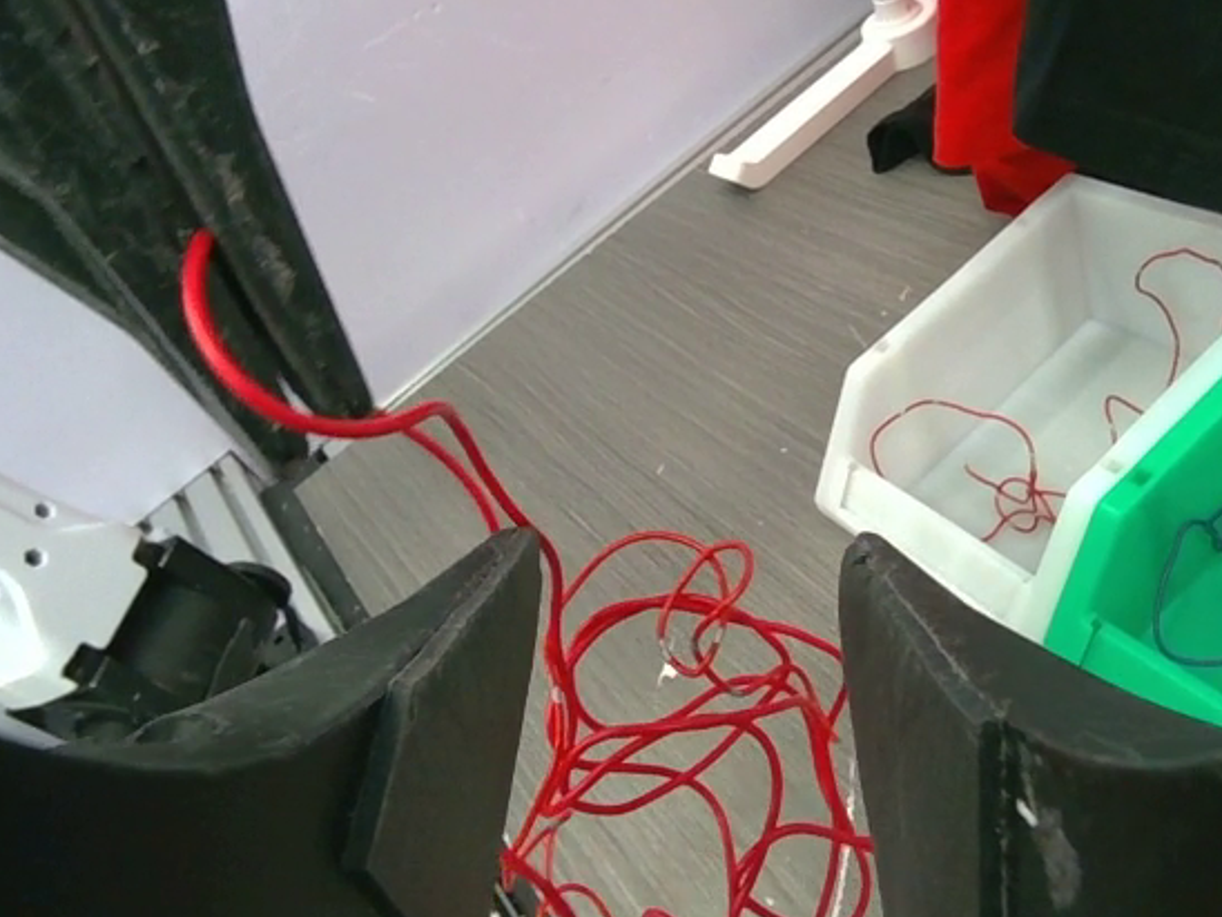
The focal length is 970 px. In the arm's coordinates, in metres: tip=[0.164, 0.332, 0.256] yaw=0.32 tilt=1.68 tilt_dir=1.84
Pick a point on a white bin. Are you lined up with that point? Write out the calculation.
White bin: at (1038, 335)
Where the gripper would land if lowered straight down: below the image
Offset right in the image ≈ 0.090 m
Offset up in the image ≈ 0.263 m
Image right, in the arm's axes = (cos(yaw), sin(yaw)) = (cos(0.32), sin(0.32)) = (0.949, 0.315)
Image up, in the arm's axes = (-sin(yaw), cos(yaw)) = (-0.315, 0.949)
Move = offset right × image right + offset up × image up = 0.090 × (0.949, 0.315) + 0.263 × (-0.315, 0.949) = (0.003, 0.278) m
Goal = tip + move = (0.164, 0.332) + (0.003, 0.278) = (0.167, 0.610) m
Length of the move = √(0.003² + 0.278²) = 0.278 m
Lined up (within 0.02 m)? 0.278 ≥ 0.02, so no
